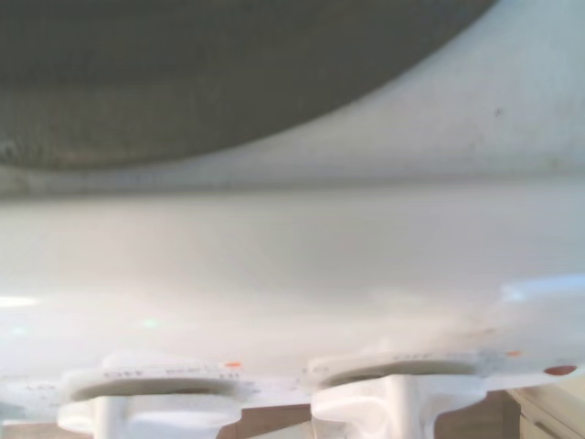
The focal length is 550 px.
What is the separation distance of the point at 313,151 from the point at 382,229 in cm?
2.0

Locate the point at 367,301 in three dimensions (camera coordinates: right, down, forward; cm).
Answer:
(1.3, 1.5, 10.5)

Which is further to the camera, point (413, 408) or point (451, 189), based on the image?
point (413, 408)

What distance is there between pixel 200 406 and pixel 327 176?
0.07 meters

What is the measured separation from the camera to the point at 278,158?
107mm

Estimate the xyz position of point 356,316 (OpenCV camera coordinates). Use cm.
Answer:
(1.1, 1.8, 10.7)

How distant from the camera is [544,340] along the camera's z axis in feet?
0.42

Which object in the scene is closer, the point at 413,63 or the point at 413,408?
the point at 413,63

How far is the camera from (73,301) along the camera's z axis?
10.0cm

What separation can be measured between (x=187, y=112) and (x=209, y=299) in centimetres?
3.5

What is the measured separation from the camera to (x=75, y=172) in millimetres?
104

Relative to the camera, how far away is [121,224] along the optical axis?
0.10 m

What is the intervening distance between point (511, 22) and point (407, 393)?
90 millimetres

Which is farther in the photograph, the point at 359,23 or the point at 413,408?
the point at 413,408

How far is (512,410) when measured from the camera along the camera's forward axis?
39.76 inches

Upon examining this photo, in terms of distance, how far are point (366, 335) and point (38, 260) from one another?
0.213 feet

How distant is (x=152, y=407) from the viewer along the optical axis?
13.5cm

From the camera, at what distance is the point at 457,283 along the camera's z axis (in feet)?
0.34

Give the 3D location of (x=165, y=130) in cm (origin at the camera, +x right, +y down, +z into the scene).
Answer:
(-2.5, -1.7, 10.1)

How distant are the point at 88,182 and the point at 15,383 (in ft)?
0.20

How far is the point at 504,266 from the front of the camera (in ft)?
0.34
